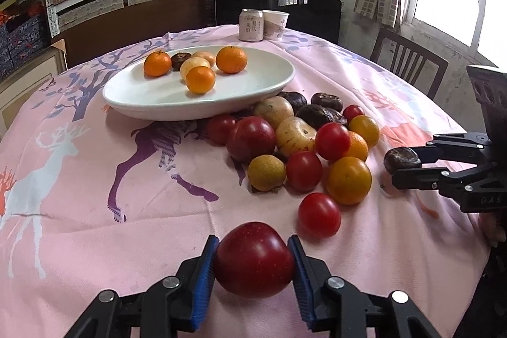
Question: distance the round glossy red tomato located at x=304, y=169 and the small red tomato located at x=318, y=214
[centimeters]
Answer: 4.0 cm or so.

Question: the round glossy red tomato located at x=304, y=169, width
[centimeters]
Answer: Around 2.8 cm, I'd say.

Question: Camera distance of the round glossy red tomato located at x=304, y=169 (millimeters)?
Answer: Roughly 160 mm from the viewpoint.

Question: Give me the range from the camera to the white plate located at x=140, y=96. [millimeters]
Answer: Somewhere near 245 mm.

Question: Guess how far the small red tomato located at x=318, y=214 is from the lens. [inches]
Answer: Roughly 5.3 in.

